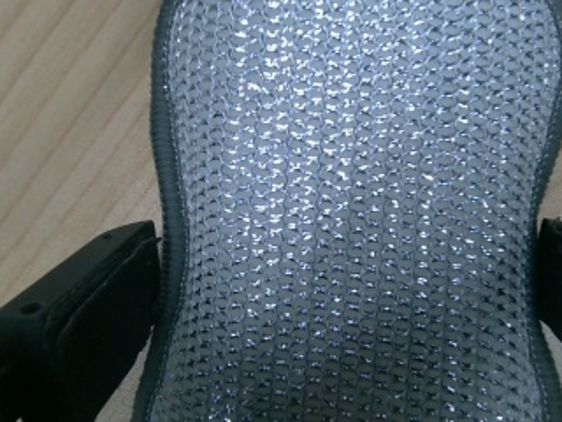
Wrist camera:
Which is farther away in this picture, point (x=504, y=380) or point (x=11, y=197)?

Point (x=11, y=197)

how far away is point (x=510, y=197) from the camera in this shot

About 7.3 centimetres

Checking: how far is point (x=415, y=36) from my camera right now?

About 7.4 centimetres

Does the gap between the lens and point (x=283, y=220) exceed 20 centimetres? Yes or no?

No

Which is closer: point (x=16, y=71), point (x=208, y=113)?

Point (x=208, y=113)

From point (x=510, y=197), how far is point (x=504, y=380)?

About 3.6 centimetres

